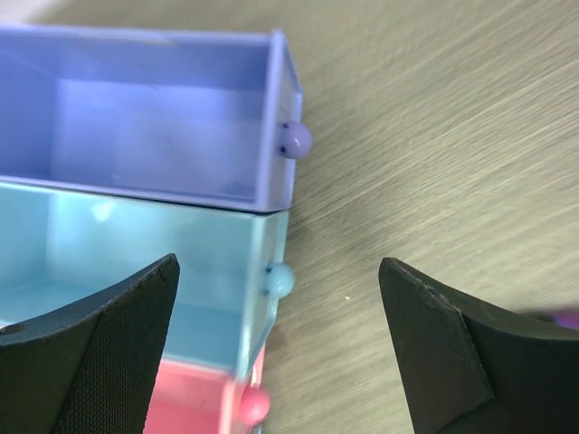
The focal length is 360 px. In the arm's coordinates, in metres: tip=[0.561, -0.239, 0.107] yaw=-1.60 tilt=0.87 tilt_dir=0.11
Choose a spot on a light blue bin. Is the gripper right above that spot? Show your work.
Light blue bin: at (156, 237)
Where the gripper would land: (304, 245)
Offset right in the image ≈ -0.104 m
Offset up in the image ≈ 0.003 m
Image right, in the arm's axes = (cos(yaw), sin(yaw)) = (cos(-1.60), sin(-1.60)) = (-0.029, -1.000)
Image up, in the arm's axes = (-sin(yaw), cos(yaw)) = (1.000, -0.029)
Move = offset right · image right + offset up · image up = -0.104 · (-0.029, -1.000) + 0.003 · (1.000, -0.029) = (0.006, 0.104) m
New position = tip + move = (0.561, -0.239) + (0.006, 0.104) = (0.567, -0.135) m
Length of the move = √(0.006² + 0.104²) = 0.104 m
Lined up (within 0.02 m)? 0.104 ≥ 0.02, so no
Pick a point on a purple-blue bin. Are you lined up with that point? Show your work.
Purple-blue bin: at (164, 118)
Where the gripper would land: (304, 245)
Offset right in the image ≈ -0.097 m
Offset up in the image ≈ 0.085 m
Image right, in the arm's axes = (cos(yaw), sin(yaw)) = (cos(-1.60), sin(-1.60)) = (-0.029, -1.000)
Image up, in the arm's axes = (-sin(yaw), cos(yaw)) = (1.000, -0.029)
Move = offset right · image right + offset up · image up = -0.097 · (-0.029, -1.000) + 0.085 · (1.000, -0.029) = (0.088, 0.095) m
New position = tip + move = (0.561, -0.239) + (0.088, 0.095) = (0.649, -0.144) m
Length of the move = √(0.088² + 0.095²) = 0.129 m
Lined up (within 0.02 m)? 0.129 ≥ 0.02, so no
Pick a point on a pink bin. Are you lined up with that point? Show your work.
Pink bin: at (194, 398)
Where the gripper would land: (304, 245)
Offset right in the image ≈ -0.077 m
Offset up in the image ≈ -0.108 m
Image right, in the arm's axes = (cos(yaw), sin(yaw)) = (cos(-1.60), sin(-1.60)) = (-0.029, -1.000)
Image up, in the arm's axes = (-sin(yaw), cos(yaw)) = (1.000, -0.029)
Move = offset right · image right + offset up · image up = -0.077 · (-0.029, -1.000) + (-0.108) · (1.000, -0.029) = (-0.106, 0.080) m
New position = tip + move = (0.561, -0.239) + (-0.106, 0.080) = (0.455, -0.159) m
Length of the move = √((-0.106)² + 0.080²) = 0.133 m
Lined up (within 0.02 m)? 0.133 ≥ 0.02, so no
